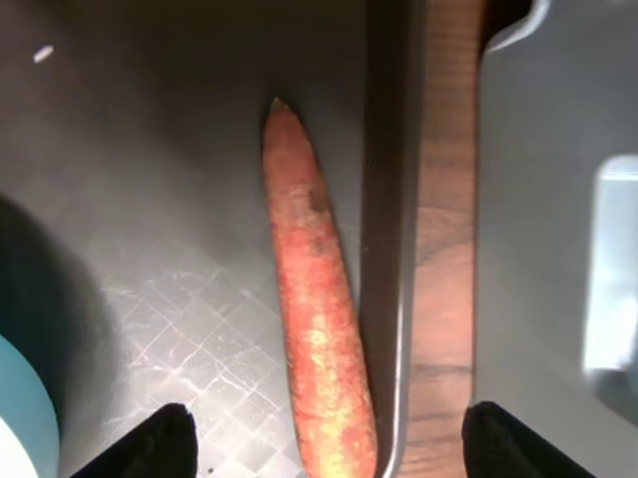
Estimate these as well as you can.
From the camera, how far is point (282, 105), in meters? Approximately 0.156m
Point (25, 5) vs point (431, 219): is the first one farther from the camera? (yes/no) No
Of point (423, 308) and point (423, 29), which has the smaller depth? Point (423, 29)
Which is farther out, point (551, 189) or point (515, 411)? Point (515, 411)
